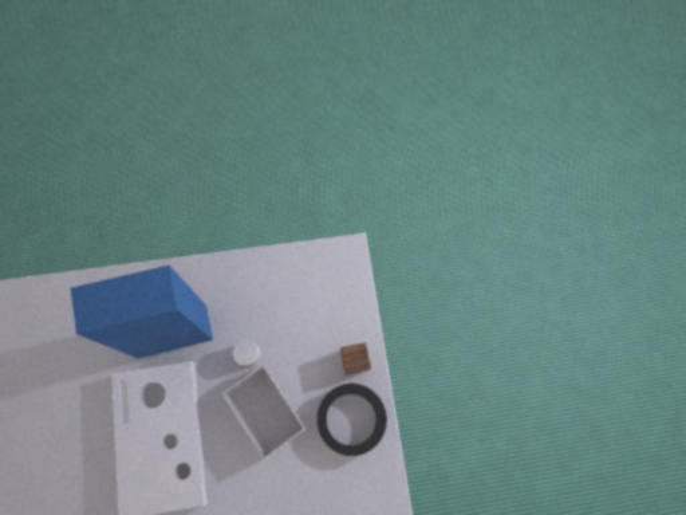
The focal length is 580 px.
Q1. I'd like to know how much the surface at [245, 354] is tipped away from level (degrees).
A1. 1

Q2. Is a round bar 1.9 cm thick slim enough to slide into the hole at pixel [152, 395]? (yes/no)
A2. Yes

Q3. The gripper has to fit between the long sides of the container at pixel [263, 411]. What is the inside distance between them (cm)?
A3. 6.9

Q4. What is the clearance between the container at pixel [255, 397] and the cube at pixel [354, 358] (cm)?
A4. 9.5

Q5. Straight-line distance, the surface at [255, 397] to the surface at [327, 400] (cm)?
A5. 11.4

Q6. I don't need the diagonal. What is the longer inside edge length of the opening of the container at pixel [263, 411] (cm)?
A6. 11.0

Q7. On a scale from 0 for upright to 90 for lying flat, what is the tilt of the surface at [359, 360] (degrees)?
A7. 90

